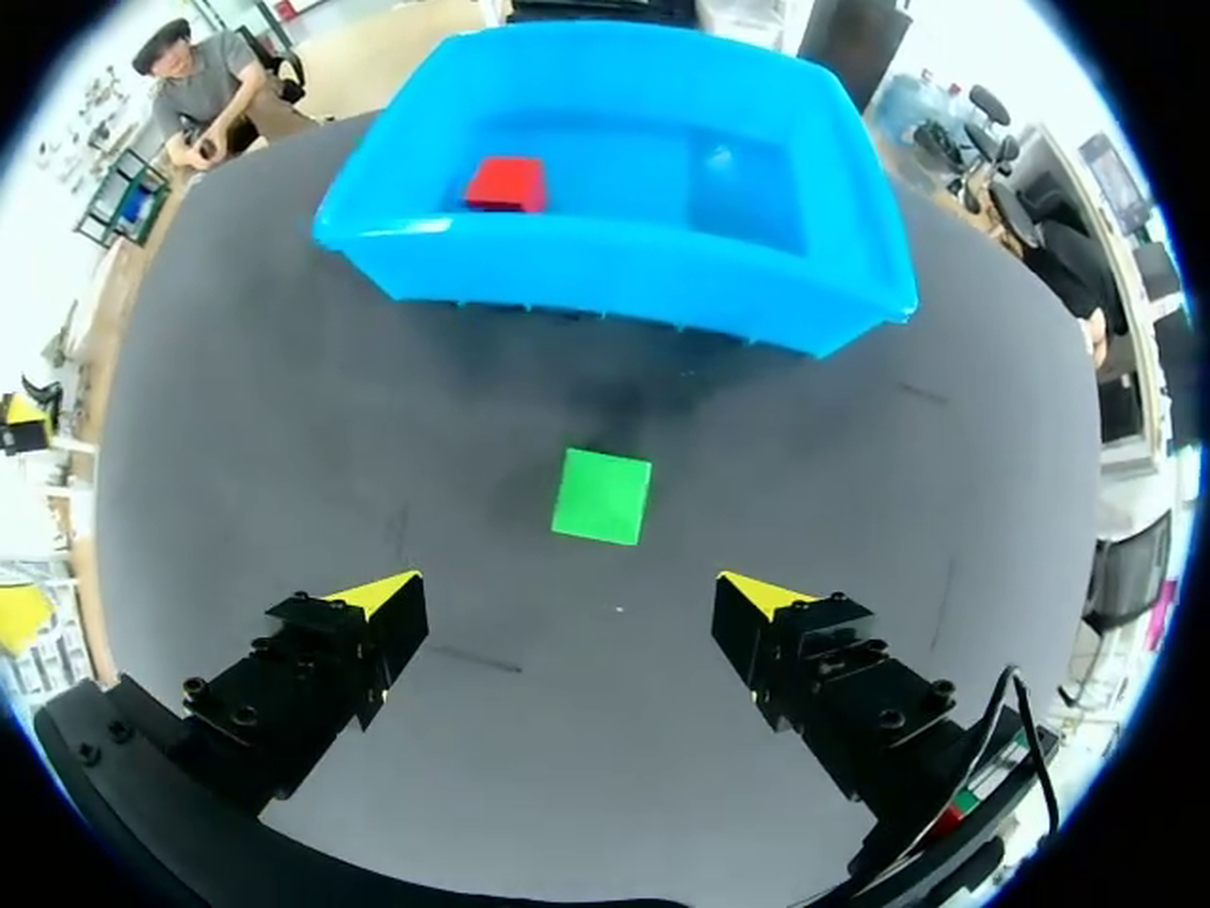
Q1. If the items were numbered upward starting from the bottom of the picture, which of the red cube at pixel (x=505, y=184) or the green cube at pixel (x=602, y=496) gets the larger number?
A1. the red cube

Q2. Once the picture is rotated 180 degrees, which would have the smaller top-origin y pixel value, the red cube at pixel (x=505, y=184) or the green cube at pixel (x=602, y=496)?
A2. the green cube

